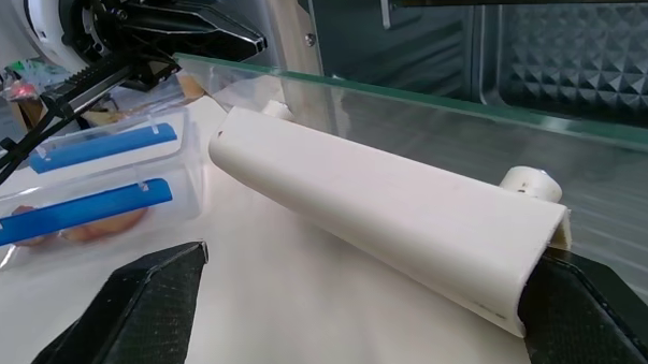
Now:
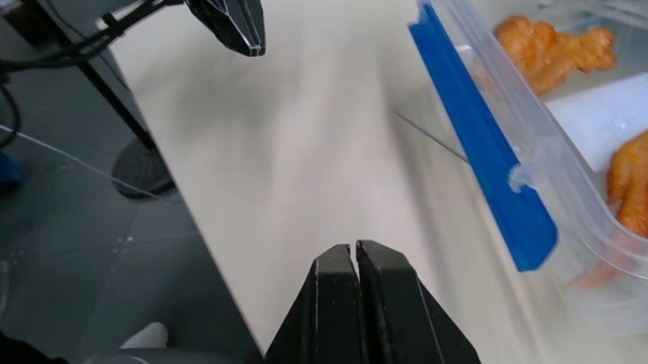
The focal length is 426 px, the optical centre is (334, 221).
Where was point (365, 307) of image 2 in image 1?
on the gripper
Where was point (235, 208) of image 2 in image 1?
out of view
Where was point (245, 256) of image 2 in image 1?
out of view
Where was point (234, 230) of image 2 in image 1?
out of view
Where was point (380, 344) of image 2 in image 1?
on the gripper
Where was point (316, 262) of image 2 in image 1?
on the gripper
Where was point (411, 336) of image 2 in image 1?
on the gripper
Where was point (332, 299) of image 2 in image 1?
on the gripper
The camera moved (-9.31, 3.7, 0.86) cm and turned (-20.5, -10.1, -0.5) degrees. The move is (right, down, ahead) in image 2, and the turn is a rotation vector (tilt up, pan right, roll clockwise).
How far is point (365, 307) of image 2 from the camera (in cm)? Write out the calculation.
Match in image 1: it moves with the camera, so can't triangulate
Estimated depth: about 7.2 cm
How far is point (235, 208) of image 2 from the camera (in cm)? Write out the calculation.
Match in image 1: out of view, so can't triangulate
Estimated depth: about 27.4 cm
